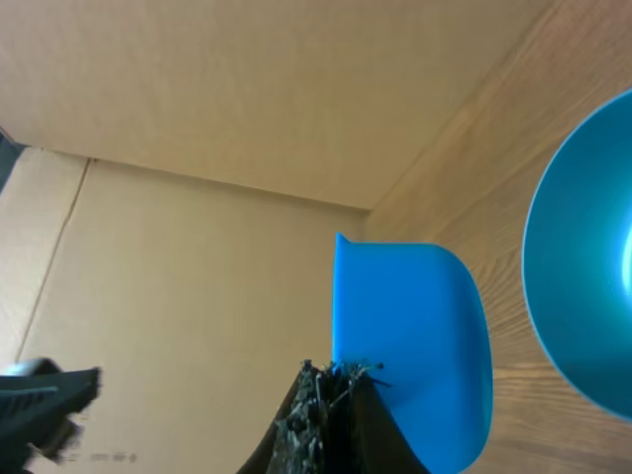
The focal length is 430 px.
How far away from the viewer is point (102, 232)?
799 millimetres

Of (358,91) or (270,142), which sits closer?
(358,91)

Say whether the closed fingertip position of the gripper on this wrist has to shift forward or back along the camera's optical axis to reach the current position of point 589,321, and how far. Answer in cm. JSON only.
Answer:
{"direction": "forward", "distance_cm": 16.5}

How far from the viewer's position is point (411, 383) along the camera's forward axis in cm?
9.5

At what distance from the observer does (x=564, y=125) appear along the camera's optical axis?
400 mm

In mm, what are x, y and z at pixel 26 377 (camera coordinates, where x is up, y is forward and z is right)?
(-61, 193, -125)

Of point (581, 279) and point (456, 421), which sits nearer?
point (456, 421)

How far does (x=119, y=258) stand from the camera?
0.80m

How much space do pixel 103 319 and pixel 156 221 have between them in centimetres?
19.9

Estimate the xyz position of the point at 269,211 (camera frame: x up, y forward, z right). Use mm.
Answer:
(56, 943, -100)

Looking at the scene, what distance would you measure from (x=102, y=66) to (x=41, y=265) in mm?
353

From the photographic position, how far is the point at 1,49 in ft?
1.97

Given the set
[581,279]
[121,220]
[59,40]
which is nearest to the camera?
[581,279]

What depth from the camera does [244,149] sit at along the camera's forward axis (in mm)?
781

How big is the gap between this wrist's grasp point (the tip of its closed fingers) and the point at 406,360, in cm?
1.6

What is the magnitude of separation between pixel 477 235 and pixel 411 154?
0.26 m

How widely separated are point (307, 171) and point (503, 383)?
20.83 inches

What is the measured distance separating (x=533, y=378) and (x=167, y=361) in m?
0.61

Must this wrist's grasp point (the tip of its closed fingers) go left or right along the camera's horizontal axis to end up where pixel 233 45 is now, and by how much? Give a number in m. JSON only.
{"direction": "left", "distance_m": 0.111}

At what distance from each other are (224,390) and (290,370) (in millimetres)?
132

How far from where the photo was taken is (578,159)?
25.9cm

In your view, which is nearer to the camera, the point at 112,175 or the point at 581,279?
the point at 581,279

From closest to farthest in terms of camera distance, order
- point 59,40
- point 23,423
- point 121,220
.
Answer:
point 23,423
point 59,40
point 121,220

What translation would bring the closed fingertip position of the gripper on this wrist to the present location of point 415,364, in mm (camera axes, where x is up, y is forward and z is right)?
(5, 2, 16)

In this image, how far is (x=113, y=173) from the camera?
838 mm

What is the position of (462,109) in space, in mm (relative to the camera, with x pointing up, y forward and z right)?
(187, 613, 216)

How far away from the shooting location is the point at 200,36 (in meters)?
0.54
